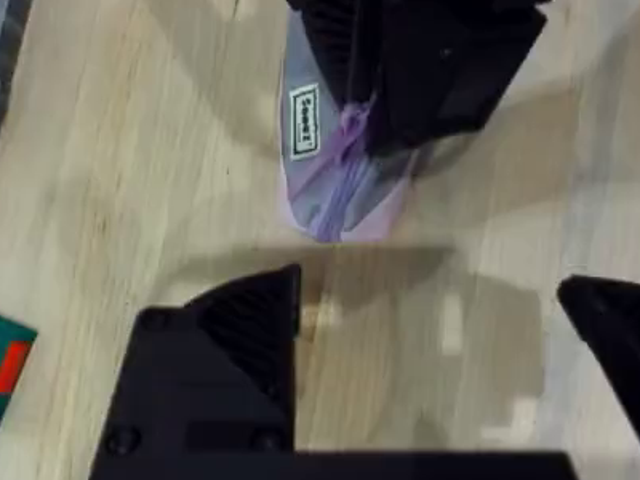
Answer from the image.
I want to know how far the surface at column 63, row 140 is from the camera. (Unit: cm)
37.9 centimeters
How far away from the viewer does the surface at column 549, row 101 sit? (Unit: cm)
37.4 centimeters
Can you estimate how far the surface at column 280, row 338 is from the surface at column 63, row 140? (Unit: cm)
28.3 centimeters
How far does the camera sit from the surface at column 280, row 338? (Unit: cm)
16.3 centimeters
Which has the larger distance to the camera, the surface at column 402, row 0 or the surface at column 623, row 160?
the surface at column 623, row 160
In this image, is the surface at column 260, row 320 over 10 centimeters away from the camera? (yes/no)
yes
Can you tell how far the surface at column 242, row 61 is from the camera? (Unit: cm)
38.1 centimeters
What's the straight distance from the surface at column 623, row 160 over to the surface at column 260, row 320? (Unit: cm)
29.6 centimeters
